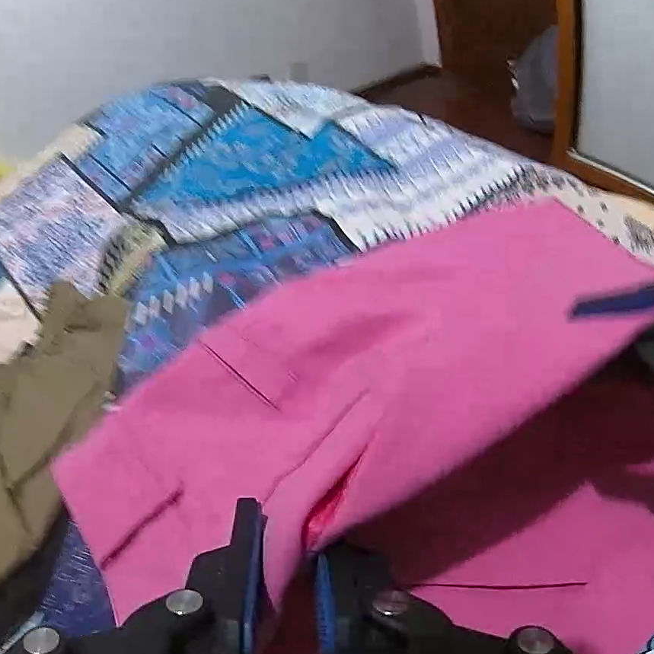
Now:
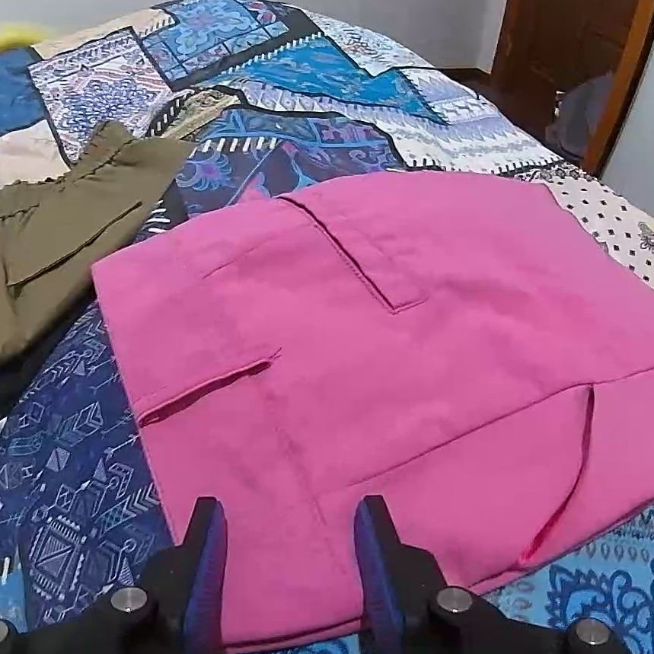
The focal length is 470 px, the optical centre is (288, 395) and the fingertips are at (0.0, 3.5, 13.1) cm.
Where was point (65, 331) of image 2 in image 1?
[67, 525]
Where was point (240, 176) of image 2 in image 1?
[183, 338]
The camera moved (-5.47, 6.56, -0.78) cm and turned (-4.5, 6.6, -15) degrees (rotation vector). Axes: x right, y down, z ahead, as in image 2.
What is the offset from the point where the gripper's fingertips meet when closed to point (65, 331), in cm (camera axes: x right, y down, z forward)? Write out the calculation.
In image 1: (67, 525)
Lens distortion: too large to triangulate
Depth by eye ≈ 28.9 cm
Right of the camera ≈ -15.0 cm
Down from the camera ≈ -4.3 cm
Offset = (right, down, depth) - fingertips = (-15.0, -4.3, 28.9) - (0.0, 3.5, 13.1) = (-15.0, -7.8, 15.8) cm
Between the fingers? no
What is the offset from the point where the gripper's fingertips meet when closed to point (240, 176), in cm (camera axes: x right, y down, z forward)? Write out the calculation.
In image 1: (183, 338)
Lens distortion: noticeable, but triangulation still works here
Without the rotation = (183, 338) rotated by (4.5, -6.6, 15) degrees = (147, 264)
Shift in x = 147 - 240 = -93 px
Pixels from centre = 147 - 288 = -141 px
Depth = (focal length * move right - pixels from centre * move ahead) / shift = (470 * (-5.47) - (-141) * (-0.78)) / (-93) = (-2570.9 - 109.98) / (-93) = -2680.88 / (-93) = 28.8 cm
Right of the camera ≈ -3.2 cm
Down from the camera ≈ -14.6 cm
Offset = (right, down, depth) - fingertips = (-3.2, -14.6, 28.8) - (0.0, 3.5, 13.1) = (-3.2, -18.1, 15.7) cm
Between the fingers? no
